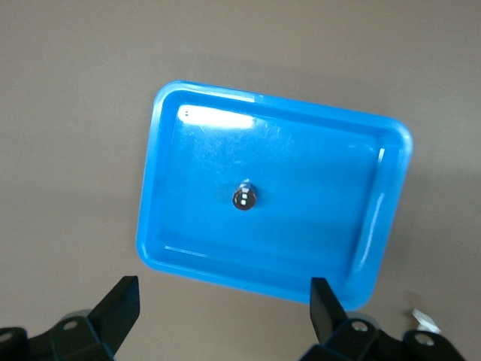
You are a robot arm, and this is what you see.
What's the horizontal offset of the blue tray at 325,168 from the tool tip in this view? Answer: right by 12.3 cm
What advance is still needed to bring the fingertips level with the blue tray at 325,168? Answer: 24.3 cm
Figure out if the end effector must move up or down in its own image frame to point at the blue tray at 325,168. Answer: up
